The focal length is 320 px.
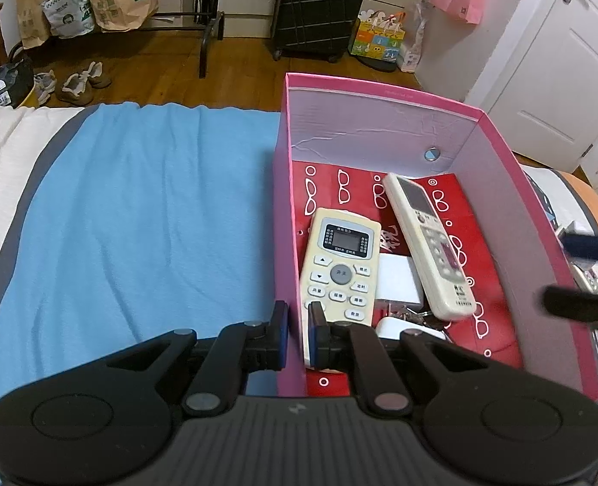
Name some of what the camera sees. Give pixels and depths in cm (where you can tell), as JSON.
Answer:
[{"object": "longer white remote", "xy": [429, 244], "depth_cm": 24.9}, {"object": "white adapter", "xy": [397, 279], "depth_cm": 24.3}, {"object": "white door", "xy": [558, 54]}, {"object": "blue blanket", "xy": [128, 226], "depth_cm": 25.5}, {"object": "black suitcase", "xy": [319, 11], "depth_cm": 110.9}, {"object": "pink box", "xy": [377, 91], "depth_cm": 25.9}]

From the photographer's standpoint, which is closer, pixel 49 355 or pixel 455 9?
pixel 49 355

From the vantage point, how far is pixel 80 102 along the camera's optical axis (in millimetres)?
899

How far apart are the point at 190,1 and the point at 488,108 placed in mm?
1496

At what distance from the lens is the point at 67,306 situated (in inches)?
8.18

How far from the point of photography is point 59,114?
1.064ft

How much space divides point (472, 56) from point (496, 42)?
0.521 ft

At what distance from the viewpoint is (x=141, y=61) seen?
43.96 inches

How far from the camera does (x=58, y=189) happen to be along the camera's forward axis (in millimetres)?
258

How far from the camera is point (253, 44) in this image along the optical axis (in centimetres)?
133.2

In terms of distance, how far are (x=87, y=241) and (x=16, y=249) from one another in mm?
85

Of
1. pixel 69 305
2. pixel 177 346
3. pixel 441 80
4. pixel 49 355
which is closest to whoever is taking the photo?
pixel 177 346

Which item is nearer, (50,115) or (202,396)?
(202,396)

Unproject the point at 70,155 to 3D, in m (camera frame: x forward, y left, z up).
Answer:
(0.284, 0.255, 0.097)

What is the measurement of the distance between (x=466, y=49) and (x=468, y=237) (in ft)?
4.10

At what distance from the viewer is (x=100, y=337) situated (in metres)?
0.20

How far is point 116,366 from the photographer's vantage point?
66 mm

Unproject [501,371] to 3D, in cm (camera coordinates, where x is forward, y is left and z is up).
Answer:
(6.2, -4.8, -3.1)
